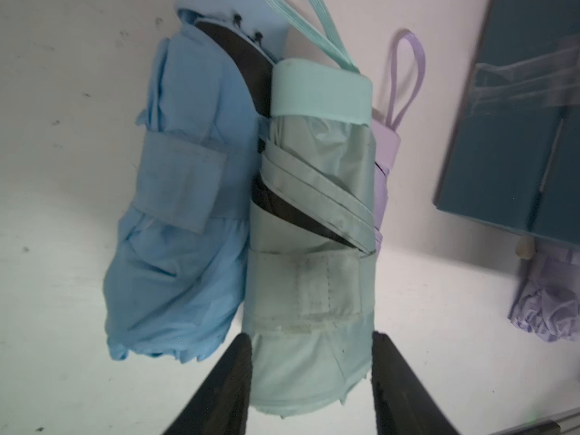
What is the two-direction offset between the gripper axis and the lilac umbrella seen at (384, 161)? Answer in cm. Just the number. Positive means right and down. 4.5, -2.8
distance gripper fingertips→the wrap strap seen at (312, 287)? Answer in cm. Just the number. 2.8
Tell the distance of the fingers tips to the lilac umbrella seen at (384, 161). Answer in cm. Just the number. 12.0
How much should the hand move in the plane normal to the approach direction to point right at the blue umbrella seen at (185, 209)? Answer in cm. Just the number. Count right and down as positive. -5.2, -3.7
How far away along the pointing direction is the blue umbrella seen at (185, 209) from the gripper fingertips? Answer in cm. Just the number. 2.9
